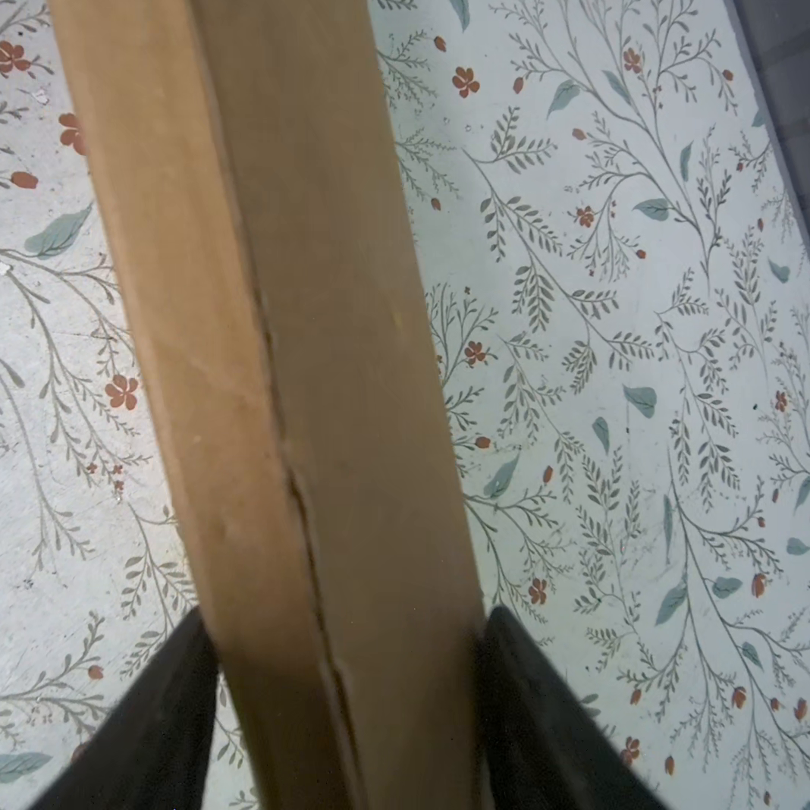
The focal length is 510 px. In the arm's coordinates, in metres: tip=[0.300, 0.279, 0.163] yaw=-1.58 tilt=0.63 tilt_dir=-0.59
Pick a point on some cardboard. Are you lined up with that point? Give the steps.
Cardboard: pixel (344, 745)
Going straight down, the gripper lands at: (345, 634)
Offset right in the image ≈ -0.009 m
Offset up in the image ≈ -0.003 m
Image right, in the arm's axes = (cos(yaw), sin(yaw)) = (cos(-1.58), sin(-1.58)) = (-0.009, -1.000)
Image up, in the arm's axes = (-sin(yaw), cos(yaw)) = (1.000, -0.009)
Move = offset right × image right + offset up × image up = -0.009 × (-0.009, -1.000) + (-0.003) × (1.000, -0.009) = (-0.003, 0.009) m
Target = tip + move = (0.300, 0.279) + (-0.003, 0.009) = (0.297, 0.288) m
Length of the move = √((-0.003)² + 0.009²) = 0.009 m
Lined up (within 0.02 m)? 0.009 < 0.02, so yes
